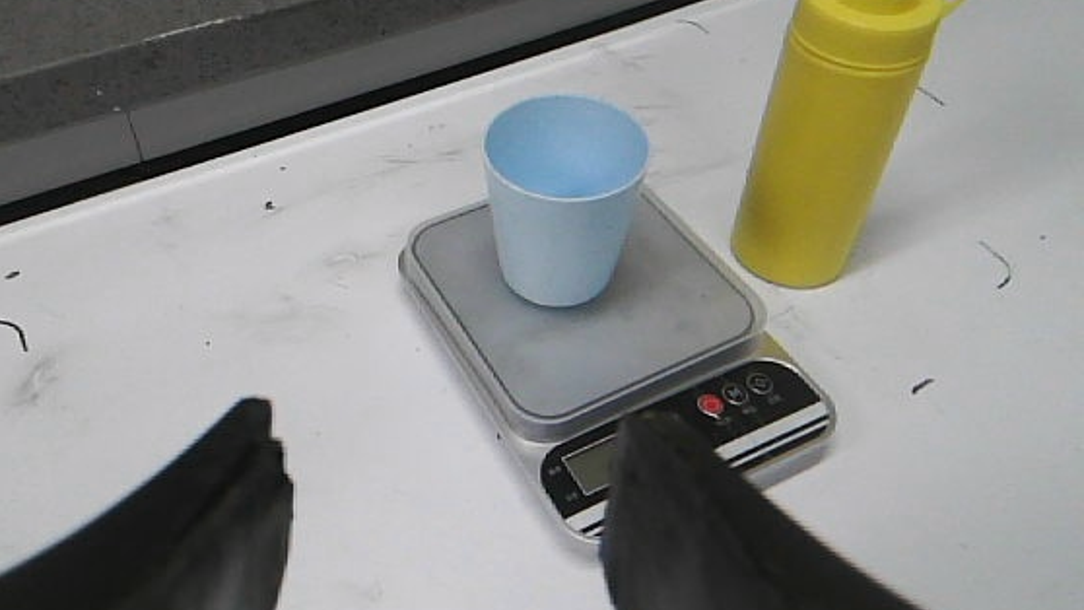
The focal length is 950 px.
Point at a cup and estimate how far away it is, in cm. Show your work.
Pixel: (564, 156)
Edges: (566, 96), (566, 305)
Apparent span = 305 - 96 = 209 px
True span ≈ 9.9 cm
Distance from the camera = focal length * true span / apparent span = 950 * 9.9 / 209 = 45.0 cm
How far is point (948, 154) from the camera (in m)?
0.60
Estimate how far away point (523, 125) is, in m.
0.45
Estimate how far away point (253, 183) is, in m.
0.59
